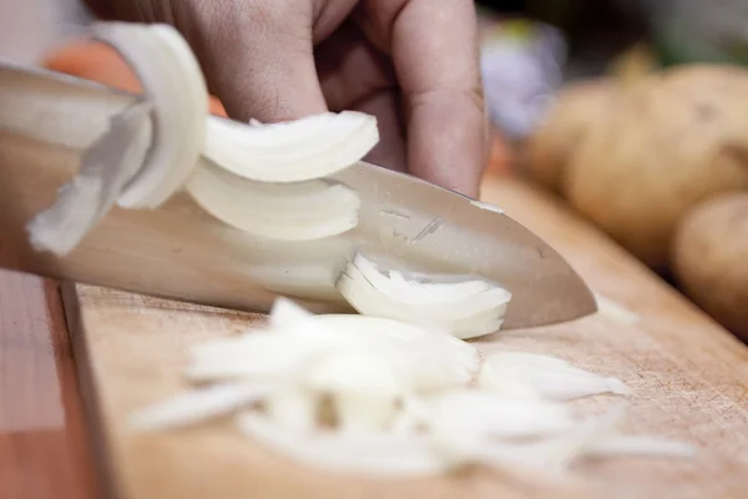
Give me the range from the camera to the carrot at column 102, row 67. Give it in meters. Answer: 0.465
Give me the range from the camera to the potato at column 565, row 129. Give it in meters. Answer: 0.486
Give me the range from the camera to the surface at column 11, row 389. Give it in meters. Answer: 0.277
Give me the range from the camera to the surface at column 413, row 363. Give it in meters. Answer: 0.265
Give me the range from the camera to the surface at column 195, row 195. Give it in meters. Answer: 0.283
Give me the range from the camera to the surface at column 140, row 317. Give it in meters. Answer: 0.286
